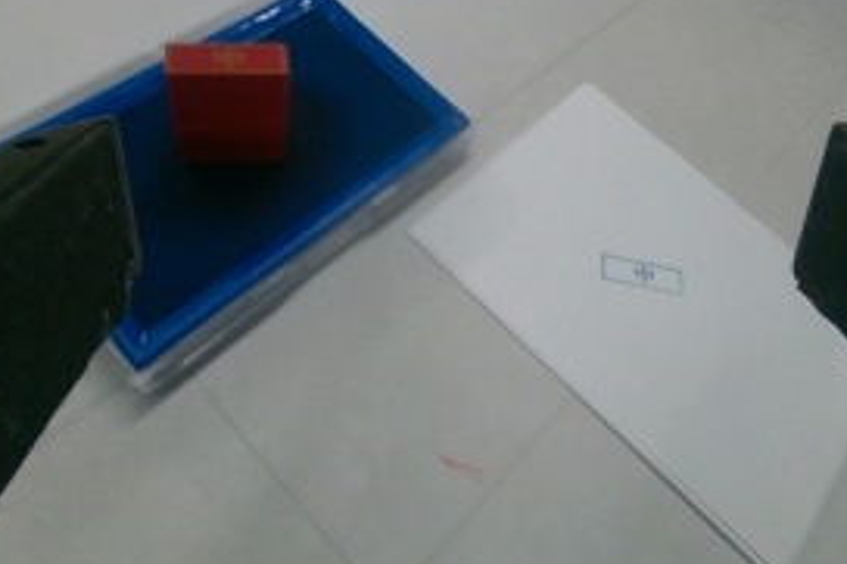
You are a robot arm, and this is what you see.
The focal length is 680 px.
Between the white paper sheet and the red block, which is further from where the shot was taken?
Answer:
the white paper sheet
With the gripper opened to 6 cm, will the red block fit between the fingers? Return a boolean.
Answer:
true
